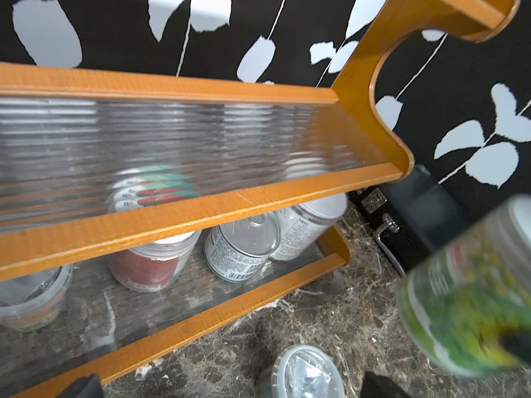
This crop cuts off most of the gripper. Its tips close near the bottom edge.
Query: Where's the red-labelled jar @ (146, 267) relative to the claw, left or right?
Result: left
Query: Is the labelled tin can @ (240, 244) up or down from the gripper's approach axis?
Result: down
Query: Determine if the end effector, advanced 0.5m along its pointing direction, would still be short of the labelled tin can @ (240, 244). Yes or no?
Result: no
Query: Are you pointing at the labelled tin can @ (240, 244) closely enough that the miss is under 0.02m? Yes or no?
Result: no
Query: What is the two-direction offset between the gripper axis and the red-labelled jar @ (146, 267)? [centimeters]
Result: 7.6cm left; 4.5cm down
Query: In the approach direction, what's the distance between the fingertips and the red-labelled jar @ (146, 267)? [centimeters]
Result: 14.0cm
